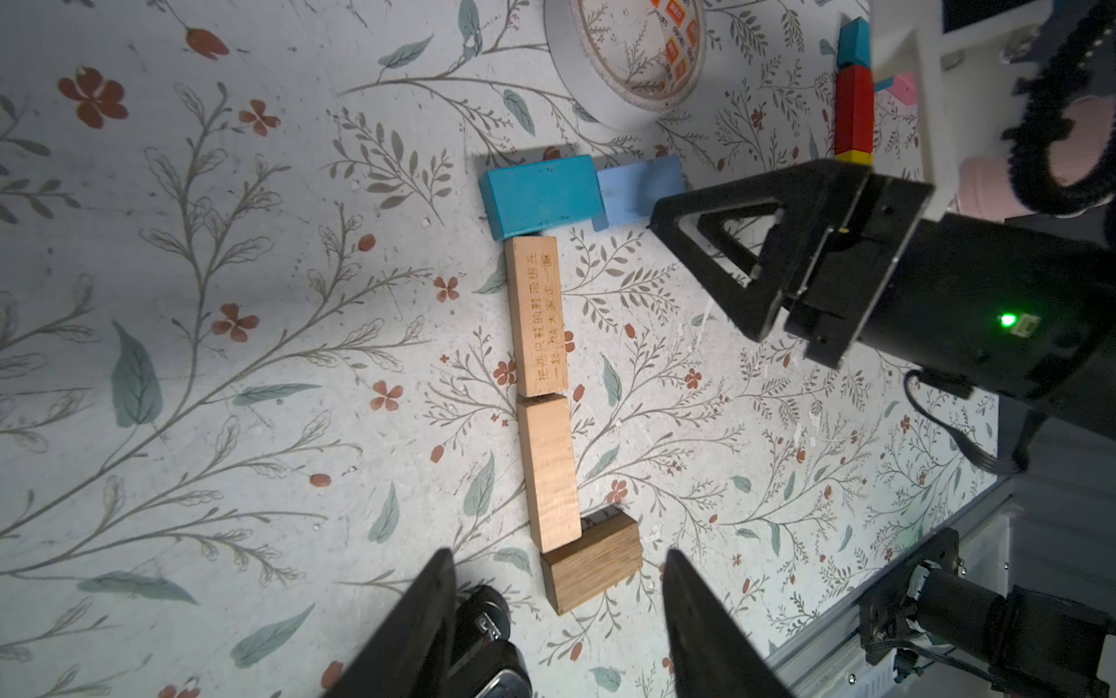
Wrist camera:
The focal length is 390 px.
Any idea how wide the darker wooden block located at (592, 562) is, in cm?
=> 3.3 cm
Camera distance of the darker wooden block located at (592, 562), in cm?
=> 21.8 cm
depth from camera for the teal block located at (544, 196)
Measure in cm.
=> 19.1 cm
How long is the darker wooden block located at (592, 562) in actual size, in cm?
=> 6.2 cm
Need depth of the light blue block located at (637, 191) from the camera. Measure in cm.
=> 21.5 cm
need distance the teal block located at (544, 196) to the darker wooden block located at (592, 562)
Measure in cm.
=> 18.5 cm
